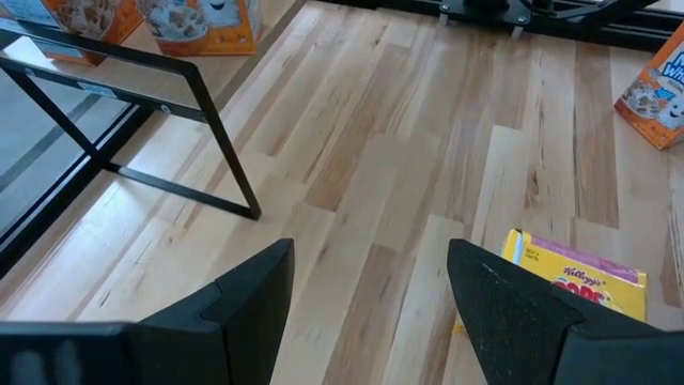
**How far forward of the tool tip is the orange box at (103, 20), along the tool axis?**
18.6 centimetres more.

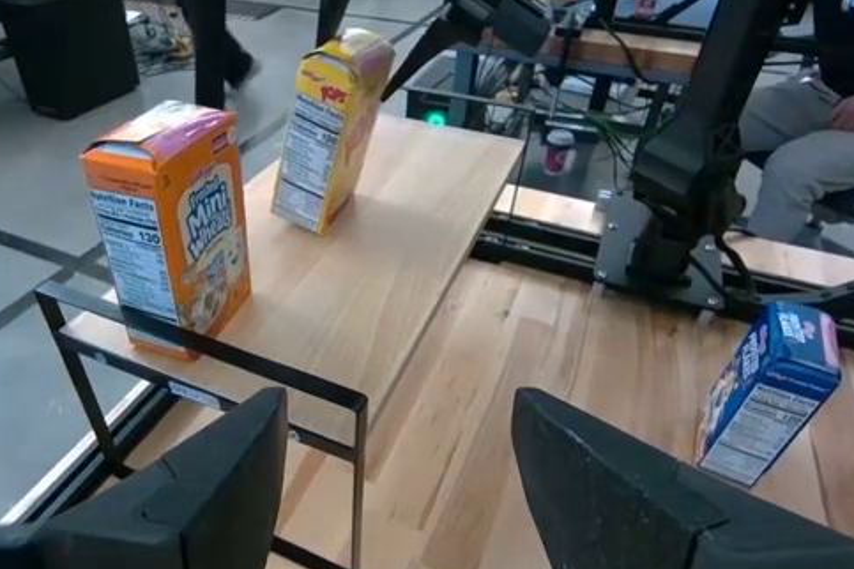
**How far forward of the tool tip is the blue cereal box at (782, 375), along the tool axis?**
24.0 centimetres more.

